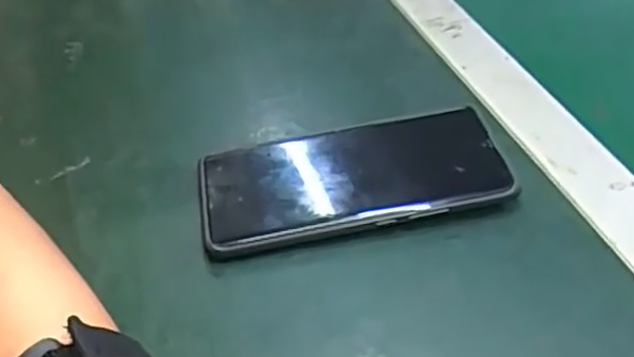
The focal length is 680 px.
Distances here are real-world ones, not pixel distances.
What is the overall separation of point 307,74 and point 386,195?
0.16 metres

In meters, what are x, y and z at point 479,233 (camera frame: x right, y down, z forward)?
(0.081, 0.028, 0.343)

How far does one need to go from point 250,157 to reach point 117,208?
0.255 ft

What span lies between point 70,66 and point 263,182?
209mm

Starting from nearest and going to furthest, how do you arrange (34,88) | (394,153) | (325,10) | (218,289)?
(218,289), (394,153), (34,88), (325,10)

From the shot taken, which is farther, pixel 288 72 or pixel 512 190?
pixel 288 72

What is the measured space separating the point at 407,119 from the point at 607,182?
112mm

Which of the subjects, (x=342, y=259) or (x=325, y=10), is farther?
(x=325, y=10)

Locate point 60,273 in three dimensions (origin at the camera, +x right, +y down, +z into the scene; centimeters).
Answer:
(-10.4, 3.8, 27.3)

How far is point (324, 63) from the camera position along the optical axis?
0.49 meters

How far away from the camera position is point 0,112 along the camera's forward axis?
452mm

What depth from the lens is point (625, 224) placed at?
0.34 metres

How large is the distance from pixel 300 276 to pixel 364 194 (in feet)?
0.18

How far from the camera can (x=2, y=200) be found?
0.980 feet

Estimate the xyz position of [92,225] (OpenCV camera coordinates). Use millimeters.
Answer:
(-120, 25, 359)

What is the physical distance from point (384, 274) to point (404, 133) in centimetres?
9.3

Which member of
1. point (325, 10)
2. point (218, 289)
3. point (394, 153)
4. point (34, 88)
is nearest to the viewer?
point (218, 289)

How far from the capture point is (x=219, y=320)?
315 millimetres

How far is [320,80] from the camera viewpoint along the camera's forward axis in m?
0.47

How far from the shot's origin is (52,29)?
52.1 centimetres

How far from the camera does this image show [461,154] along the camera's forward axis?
368 millimetres

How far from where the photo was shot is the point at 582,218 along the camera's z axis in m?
0.34

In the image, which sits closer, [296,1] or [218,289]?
[218,289]
